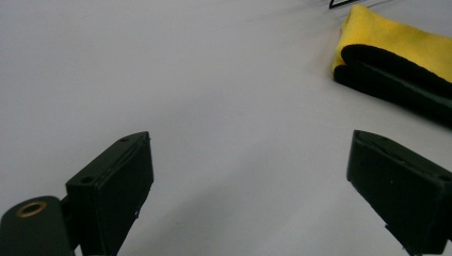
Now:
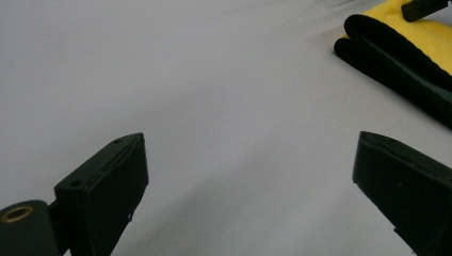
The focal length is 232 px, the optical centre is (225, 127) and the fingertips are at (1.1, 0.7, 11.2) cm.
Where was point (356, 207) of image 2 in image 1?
[354, 208]
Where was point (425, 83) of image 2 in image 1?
[428, 95]
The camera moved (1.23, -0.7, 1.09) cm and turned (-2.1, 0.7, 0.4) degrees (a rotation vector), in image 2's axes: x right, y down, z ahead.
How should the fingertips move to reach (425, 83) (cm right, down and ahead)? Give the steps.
Same point in image 1: (428, 95)
Lens distortion: small
Corrected for the turn = (428, 95) rotated by (2.1, -0.7, -0.4) degrees = (424, 85)
Disparity in y = 85 - 83 = 2 px, too small to triangulate
Estimated depth ≈ 19.6 cm
Right of the camera ≈ 17.2 cm
Down from the camera ≈ -3.8 cm
From the fingertips = (right, down, depth) - fingertips = (17.2, -3.8, 19.6) - (1.1, 0.7, 11.2) = (16.1, -4.5, 8.4) cm
Would the fingertips close on that exact spot? no
